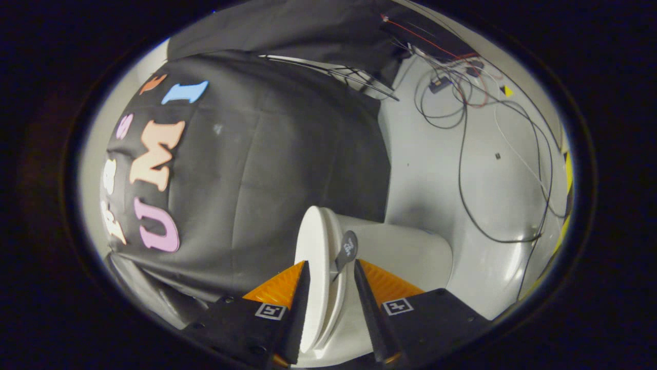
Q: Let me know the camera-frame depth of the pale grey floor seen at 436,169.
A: 41.9 cm
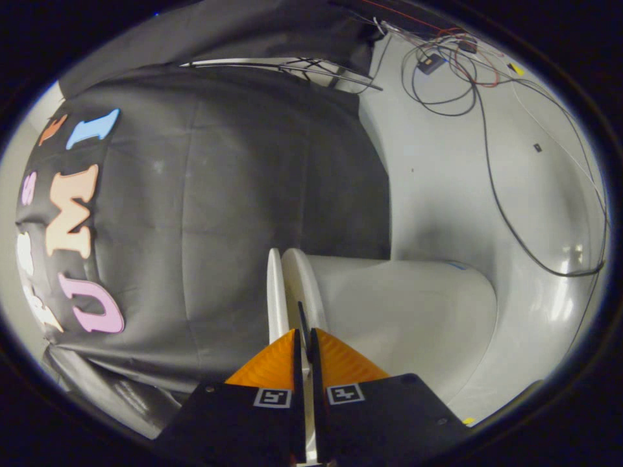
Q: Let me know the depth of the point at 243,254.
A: 51.6 cm
